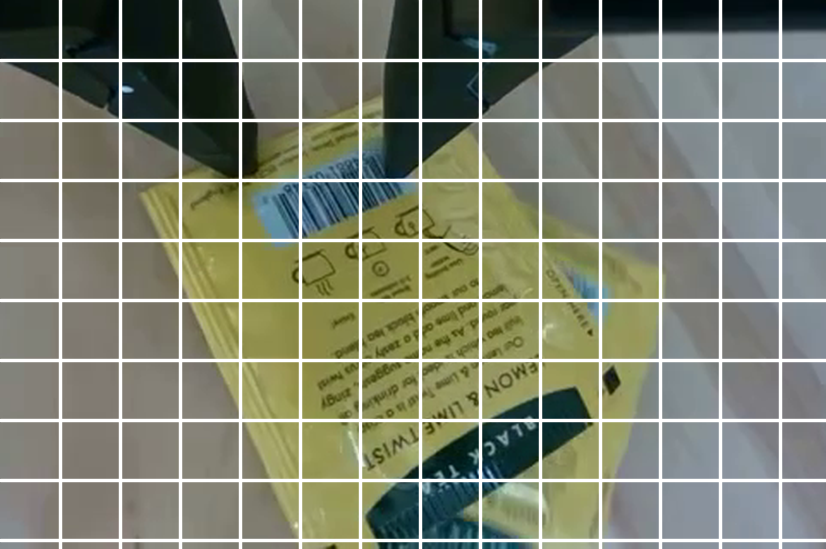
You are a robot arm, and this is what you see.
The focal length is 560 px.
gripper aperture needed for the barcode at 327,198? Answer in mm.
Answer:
11 mm
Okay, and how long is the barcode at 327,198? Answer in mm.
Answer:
24 mm
